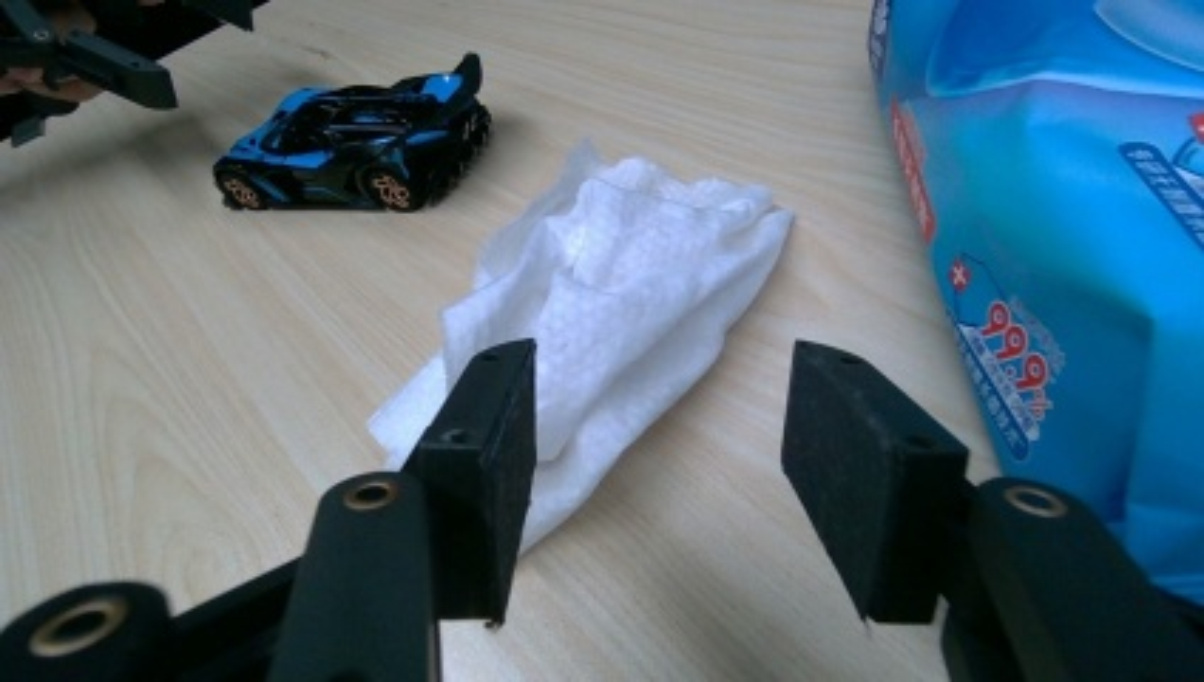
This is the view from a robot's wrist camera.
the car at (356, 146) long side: 129 mm.
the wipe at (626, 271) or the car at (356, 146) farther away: The car.
